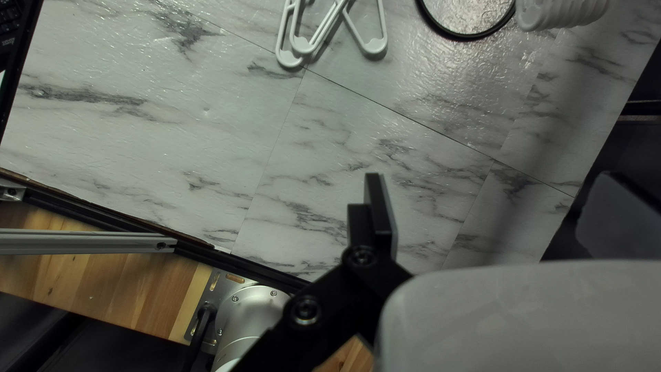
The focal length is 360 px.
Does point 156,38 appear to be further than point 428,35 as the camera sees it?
No

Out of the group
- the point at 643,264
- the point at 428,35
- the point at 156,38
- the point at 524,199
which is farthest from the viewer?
the point at 524,199

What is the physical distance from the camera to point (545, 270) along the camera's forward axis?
0.251 ft

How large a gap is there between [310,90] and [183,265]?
306 millimetres

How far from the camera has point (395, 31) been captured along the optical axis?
495 mm

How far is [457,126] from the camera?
21.10 inches

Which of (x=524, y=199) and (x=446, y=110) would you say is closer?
(x=446, y=110)

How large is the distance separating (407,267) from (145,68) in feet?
1.515

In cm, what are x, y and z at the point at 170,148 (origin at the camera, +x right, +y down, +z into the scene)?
(-21.4, -5.5, 48.6)

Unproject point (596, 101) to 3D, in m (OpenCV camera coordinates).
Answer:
(0.404, -0.136, 0.559)

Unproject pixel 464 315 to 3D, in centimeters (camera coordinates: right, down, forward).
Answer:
(2.5, 2.3, 6.8)

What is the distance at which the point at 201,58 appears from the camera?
46.8cm

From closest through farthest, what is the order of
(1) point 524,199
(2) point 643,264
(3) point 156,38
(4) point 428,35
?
(2) point 643,264 → (3) point 156,38 → (4) point 428,35 → (1) point 524,199

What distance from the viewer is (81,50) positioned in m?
0.447

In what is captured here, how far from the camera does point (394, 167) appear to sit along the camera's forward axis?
1.756ft

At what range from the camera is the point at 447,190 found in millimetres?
556

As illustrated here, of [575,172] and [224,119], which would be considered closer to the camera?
[224,119]

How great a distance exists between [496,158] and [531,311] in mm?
537

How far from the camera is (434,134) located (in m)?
0.534

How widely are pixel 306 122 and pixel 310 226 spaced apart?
15.0 centimetres

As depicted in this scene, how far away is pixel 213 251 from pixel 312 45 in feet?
1.034

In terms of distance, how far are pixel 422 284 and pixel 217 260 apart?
1.603 feet

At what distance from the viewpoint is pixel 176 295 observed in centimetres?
53.3
